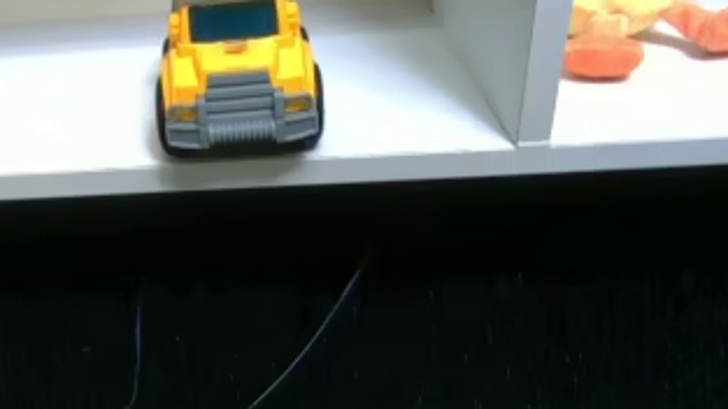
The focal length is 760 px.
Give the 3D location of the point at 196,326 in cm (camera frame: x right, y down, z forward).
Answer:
(-7.9, 5.8, 34.8)

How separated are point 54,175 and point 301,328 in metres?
0.133

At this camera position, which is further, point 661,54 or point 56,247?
point 56,247

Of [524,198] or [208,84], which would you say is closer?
[208,84]

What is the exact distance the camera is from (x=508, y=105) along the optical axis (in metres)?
0.313

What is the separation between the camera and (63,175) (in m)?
0.285

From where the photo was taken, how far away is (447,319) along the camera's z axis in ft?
1.185

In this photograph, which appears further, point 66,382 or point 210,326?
point 210,326

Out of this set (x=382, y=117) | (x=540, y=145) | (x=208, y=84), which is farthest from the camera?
(x=382, y=117)

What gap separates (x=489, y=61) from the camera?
336mm

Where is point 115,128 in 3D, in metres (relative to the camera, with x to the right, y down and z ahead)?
(-0.107, -0.033, 0.315)

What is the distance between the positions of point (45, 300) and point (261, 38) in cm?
18.7

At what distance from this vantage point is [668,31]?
390mm

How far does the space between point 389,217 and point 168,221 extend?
0.125 m

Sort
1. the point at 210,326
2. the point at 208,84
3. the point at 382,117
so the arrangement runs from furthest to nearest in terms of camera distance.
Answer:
1. the point at 210,326
2. the point at 382,117
3. the point at 208,84

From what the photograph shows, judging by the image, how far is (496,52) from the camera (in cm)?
32.4

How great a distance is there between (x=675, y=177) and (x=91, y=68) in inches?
13.11

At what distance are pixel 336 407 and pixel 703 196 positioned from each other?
0.857 feet

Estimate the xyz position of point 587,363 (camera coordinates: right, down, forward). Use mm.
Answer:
(91, 67, 339)

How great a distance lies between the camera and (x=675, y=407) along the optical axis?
320 mm

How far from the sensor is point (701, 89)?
1.115ft

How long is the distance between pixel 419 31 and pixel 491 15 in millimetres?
86

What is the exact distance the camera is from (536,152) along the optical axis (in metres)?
0.305
